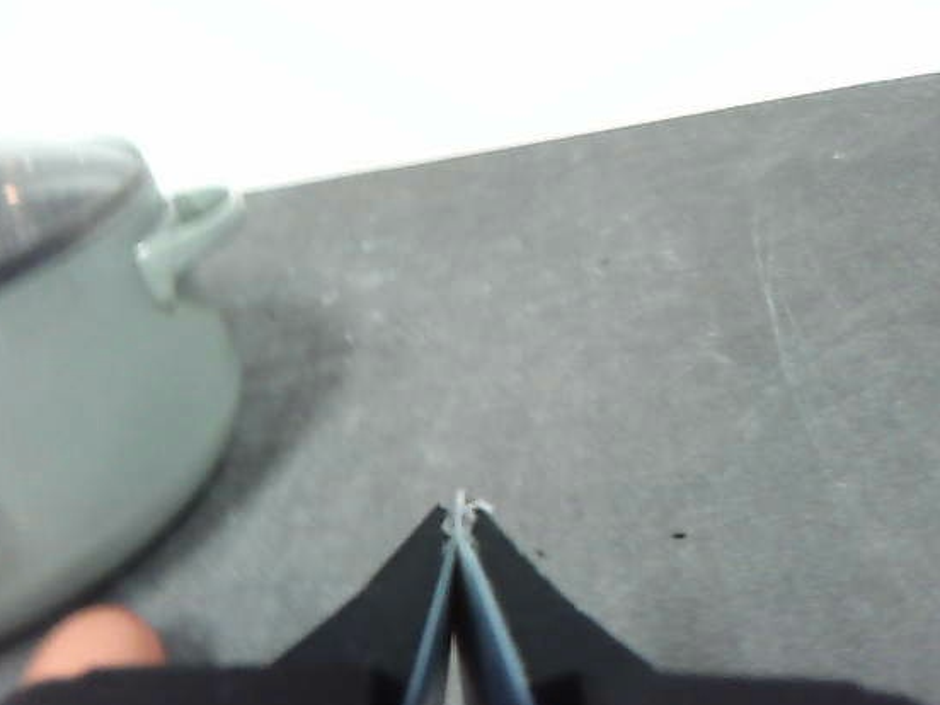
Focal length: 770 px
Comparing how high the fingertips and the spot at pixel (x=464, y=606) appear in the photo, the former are higher.
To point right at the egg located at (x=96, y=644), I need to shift 0.117 metres to the left and 0.097 metres down.
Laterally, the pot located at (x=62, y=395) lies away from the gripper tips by 0.142 metres to the left.
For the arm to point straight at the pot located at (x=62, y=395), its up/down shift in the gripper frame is 0.033 metres down.
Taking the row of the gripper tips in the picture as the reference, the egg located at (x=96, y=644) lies below it.
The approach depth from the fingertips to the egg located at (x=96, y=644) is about 0.084 metres.
